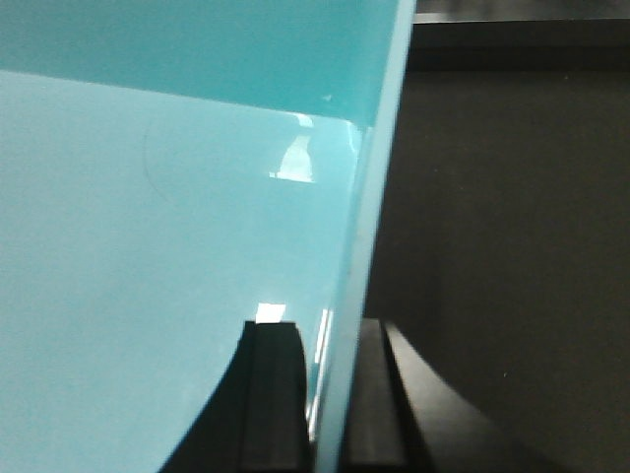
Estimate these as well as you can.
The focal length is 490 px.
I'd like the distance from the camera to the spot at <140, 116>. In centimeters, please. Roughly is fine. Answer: approximately 22 cm
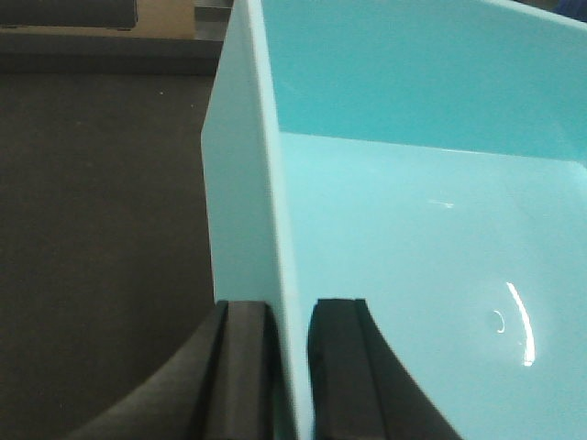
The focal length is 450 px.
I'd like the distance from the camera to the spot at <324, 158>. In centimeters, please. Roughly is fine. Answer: approximately 25 cm
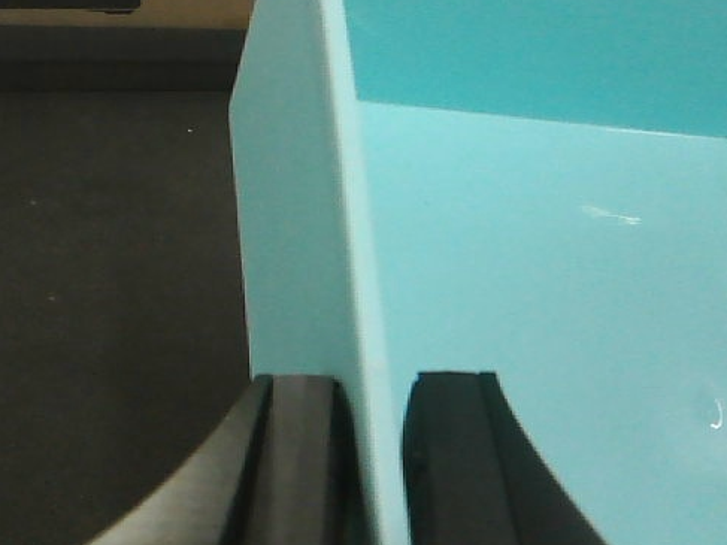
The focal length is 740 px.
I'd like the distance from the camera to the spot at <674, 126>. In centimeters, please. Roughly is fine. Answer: approximately 28 cm
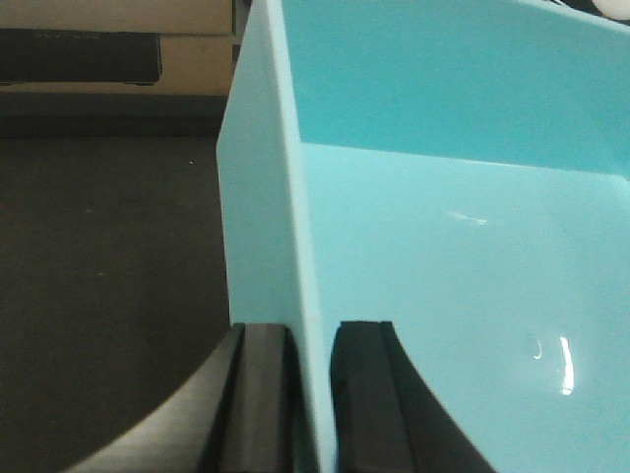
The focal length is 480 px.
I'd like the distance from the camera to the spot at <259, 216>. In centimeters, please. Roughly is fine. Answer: approximately 15 cm
